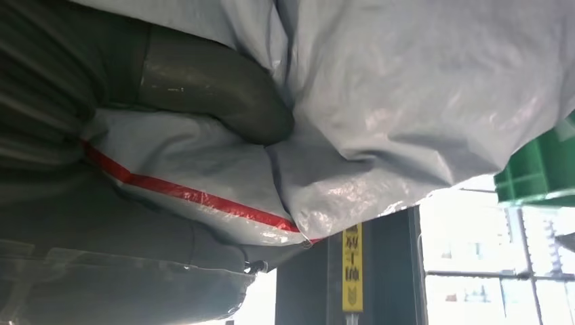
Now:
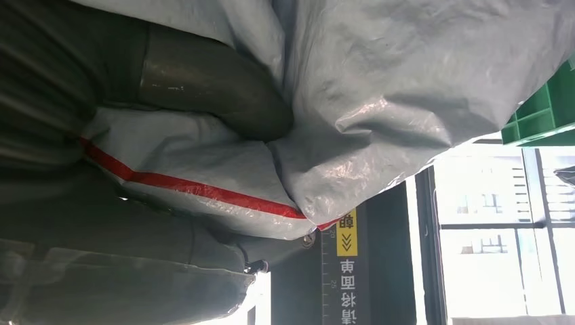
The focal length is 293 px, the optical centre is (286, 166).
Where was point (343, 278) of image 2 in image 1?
out of view
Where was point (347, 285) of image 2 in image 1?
out of view
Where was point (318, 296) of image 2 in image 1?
out of view
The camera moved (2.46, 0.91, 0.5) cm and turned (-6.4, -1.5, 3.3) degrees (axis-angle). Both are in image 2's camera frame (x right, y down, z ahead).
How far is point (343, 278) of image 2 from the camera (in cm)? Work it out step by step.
In image 1: out of view, so can't triangulate
Depth by eye ~ 29.0 cm
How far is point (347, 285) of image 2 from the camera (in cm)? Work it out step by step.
In image 1: out of view, so can't triangulate
Depth by eye ~ 28.9 cm
